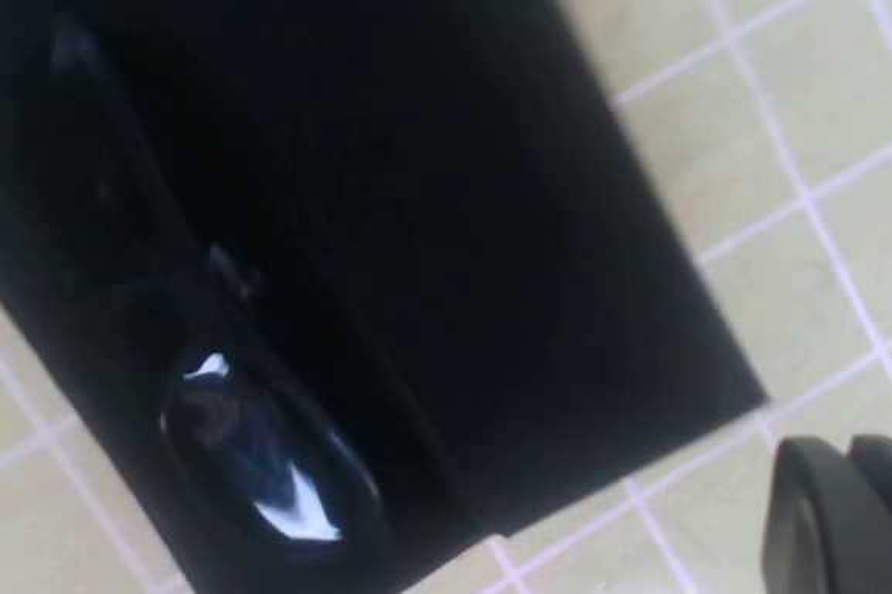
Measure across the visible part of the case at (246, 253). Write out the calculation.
Physical size ≈ 12.7 cm
Endpoints: (45, 367), (586, 62)
Apparent size = √((586 - 45)² + (367 - 62)²) = 621 px
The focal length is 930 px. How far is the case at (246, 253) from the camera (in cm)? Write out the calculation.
Depth = focal length · physical size / apparent size = 930 · 12.7 / 621 = 19.0 cm
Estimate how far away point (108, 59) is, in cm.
18.3
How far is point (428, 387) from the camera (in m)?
0.197
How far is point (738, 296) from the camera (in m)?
0.263
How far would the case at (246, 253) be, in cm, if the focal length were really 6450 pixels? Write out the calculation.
Depth = focal length · physical size / apparent size = 6450 · 12.7 / 621 = 131.9 cm
